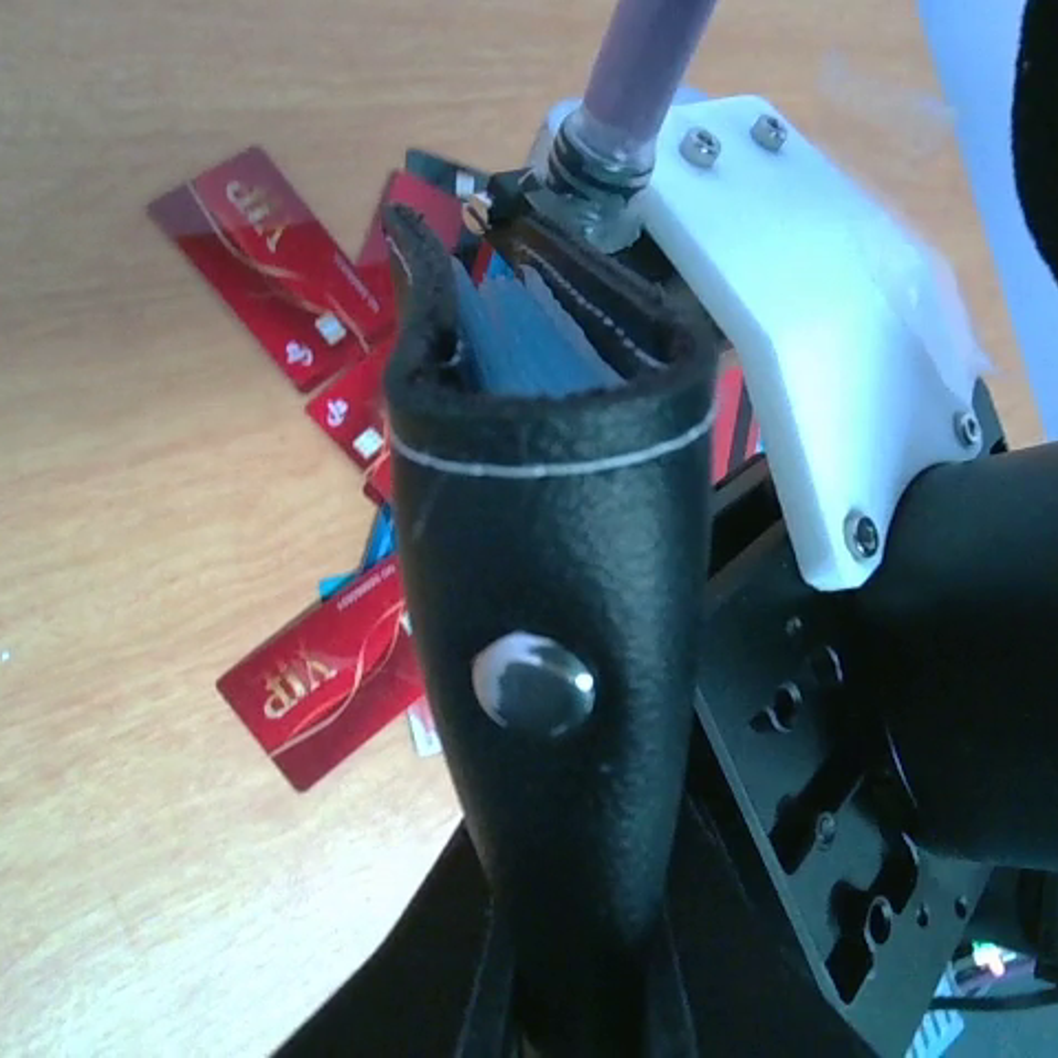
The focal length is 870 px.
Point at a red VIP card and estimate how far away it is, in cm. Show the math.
Position in the image: (331, 677)
Opposite edges: (301, 618), (383, 726)
Apparent span = sqrt((383 - 301)^2 + (726 - 618)^2) = 136 px
Real span ≈ 5.4 cm
Distance = focal length * real span / apparent span = 870 * 5.4 / 136 = 34.5 cm
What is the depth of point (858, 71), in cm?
57.1
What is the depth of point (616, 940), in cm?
6.4
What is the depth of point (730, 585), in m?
0.10
